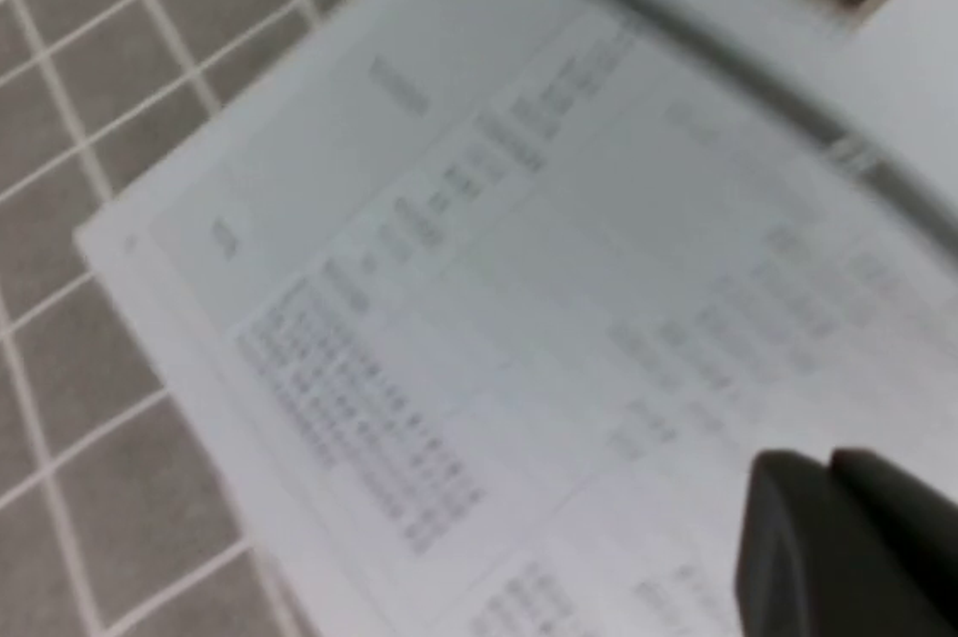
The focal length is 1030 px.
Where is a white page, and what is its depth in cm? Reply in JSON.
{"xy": [536, 249], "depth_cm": 23.2}
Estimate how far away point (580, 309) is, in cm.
22.3
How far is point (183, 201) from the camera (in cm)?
28.4
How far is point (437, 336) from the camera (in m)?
0.233
